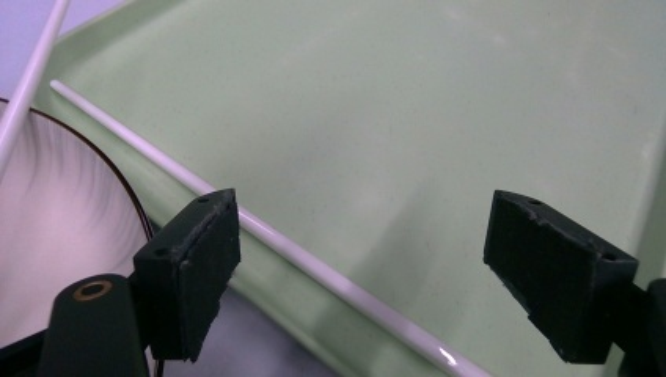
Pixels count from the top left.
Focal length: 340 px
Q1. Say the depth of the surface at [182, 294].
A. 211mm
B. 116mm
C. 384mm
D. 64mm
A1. D

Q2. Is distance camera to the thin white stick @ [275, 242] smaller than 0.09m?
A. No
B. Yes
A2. A

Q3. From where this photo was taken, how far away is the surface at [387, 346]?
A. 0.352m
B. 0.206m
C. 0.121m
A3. C

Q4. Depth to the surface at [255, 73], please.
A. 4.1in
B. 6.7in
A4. B

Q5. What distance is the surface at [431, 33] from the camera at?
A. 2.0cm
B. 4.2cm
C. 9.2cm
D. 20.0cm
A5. D

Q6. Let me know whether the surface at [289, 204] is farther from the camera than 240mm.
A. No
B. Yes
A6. A

